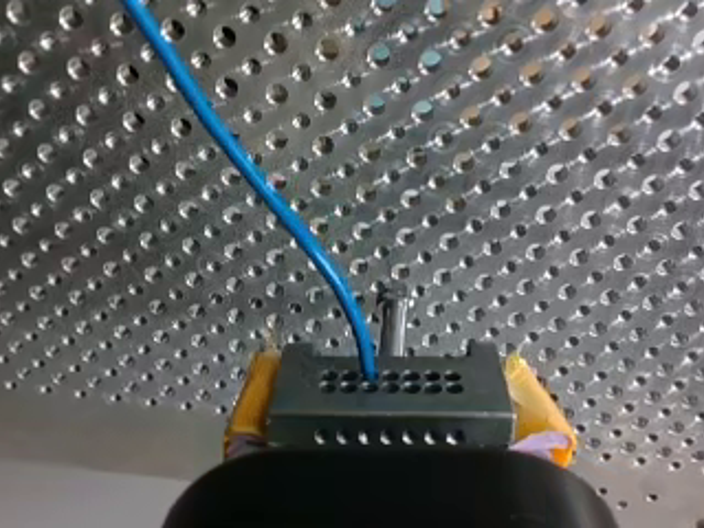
camera to the dark grey connector at (390,397) distance pls
11 centimetres.

I'm wondering how far the point at (212,388) is from the short pin at (392,320).
12 centimetres.

Compute the depth of the short pin at (392,320) in camera coordinates.
31 centimetres.

If I'm looking through this camera, how far away is the point at (34,192)?
31 centimetres.

